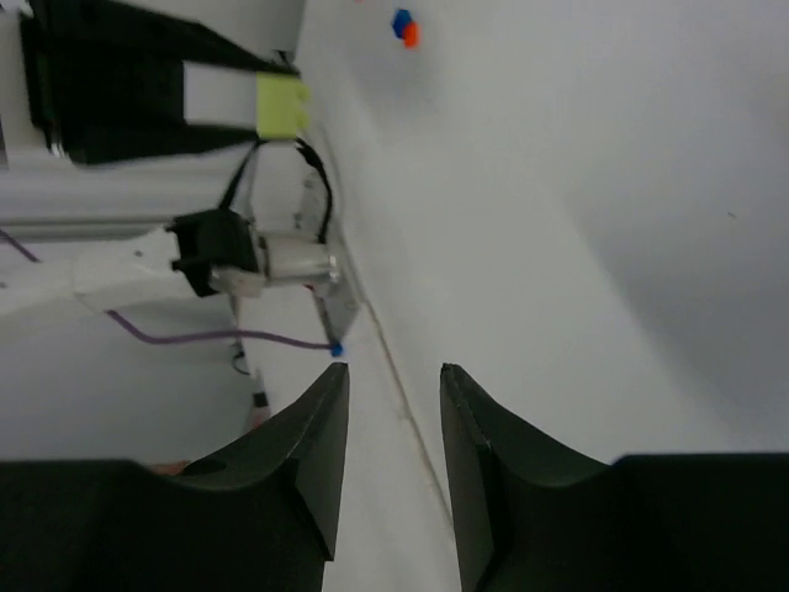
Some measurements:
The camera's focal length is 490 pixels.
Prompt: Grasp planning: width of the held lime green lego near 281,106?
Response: Around 28 mm

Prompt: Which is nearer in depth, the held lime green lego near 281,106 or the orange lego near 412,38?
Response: The held lime green lego

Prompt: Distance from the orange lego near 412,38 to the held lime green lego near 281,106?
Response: Around 164 mm

